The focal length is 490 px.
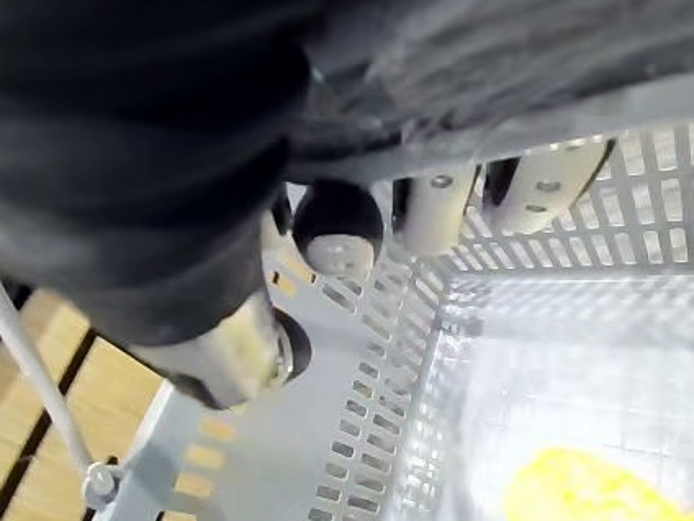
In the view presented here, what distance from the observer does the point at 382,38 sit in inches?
2.57

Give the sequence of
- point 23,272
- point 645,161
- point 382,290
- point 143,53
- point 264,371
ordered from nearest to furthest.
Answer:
point 143,53 → point 23,272 → point 264,371 → point 645,161 → point 382,290

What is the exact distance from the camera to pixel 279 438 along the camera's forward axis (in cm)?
25.2

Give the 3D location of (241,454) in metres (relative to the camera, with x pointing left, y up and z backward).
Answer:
(0.050, -0.092, -0.231)

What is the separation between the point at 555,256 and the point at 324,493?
0.698ft

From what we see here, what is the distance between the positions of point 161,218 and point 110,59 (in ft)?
0.070

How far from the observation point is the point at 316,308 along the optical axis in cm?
27.3

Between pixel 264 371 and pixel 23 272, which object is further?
pixel 264 371

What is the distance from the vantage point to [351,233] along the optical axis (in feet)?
0.322

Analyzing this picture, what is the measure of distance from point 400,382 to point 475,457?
0.068 m

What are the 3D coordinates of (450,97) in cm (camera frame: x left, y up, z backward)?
(-1.5, 2.4, -7.3)

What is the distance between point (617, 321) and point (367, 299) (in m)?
0.162

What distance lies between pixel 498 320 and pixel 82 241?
1.100ft

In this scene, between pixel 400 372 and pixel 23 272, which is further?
pixel 400 372

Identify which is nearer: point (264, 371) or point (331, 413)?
point (264, 371)

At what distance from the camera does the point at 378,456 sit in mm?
323

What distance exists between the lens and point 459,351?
367 mm

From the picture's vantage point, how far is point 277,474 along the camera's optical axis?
251mm

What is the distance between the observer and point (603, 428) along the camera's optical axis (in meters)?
0.293

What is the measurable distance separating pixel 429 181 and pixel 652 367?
27.1 cm

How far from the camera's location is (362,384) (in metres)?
0.309

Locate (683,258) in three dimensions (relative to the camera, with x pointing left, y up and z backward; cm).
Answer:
(-19.9, 0.1, -29.5)

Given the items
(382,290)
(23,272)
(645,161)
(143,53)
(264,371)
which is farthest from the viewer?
(382,290)
